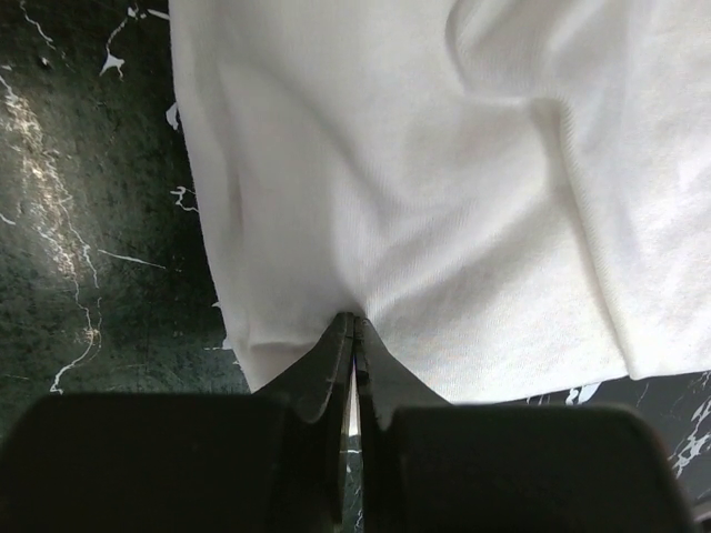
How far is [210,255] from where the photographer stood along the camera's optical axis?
126mm

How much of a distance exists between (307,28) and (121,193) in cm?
6.2

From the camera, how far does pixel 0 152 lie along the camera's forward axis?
0.320 ft

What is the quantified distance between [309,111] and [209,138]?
0.027 m

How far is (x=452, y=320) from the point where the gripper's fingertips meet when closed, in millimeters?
36

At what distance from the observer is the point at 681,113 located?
150 mm

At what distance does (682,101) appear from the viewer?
0.148 meters

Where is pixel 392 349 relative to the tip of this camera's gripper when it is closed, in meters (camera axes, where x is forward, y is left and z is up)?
(0.002, -0.014, -0.008)

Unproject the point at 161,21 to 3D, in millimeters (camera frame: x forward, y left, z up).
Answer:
(97, 44, 56)

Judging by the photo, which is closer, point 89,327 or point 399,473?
point 399,473

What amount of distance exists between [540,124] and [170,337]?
5.32 inches

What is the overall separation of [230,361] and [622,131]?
0.508 feet

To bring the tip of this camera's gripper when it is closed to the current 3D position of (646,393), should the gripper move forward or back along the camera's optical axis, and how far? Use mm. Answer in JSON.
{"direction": "forward", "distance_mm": 116}

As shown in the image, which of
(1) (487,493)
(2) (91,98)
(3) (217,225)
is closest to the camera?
(1) (487,493)

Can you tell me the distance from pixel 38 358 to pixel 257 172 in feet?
0.271

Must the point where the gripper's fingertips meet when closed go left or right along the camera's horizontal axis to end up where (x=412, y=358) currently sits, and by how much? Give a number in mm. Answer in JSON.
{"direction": "right", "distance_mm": 22}

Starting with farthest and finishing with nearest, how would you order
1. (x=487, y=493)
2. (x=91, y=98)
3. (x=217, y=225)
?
(x=217, y=225)
(x=91, y=98)
(x=487, y=493)

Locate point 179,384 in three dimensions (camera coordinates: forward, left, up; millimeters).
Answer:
(144, 59, -38)

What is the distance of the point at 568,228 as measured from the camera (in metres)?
0.157

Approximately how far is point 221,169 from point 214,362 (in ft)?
0.215

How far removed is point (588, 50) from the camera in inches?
5.14

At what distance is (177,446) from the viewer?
0.101ft

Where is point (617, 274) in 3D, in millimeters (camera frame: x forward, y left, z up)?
(171, -104, -2)

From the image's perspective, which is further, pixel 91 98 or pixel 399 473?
pixel 91 98

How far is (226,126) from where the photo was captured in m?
0.111

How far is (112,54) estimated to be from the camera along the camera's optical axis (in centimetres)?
9.6

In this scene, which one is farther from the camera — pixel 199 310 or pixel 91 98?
pixel 199 310
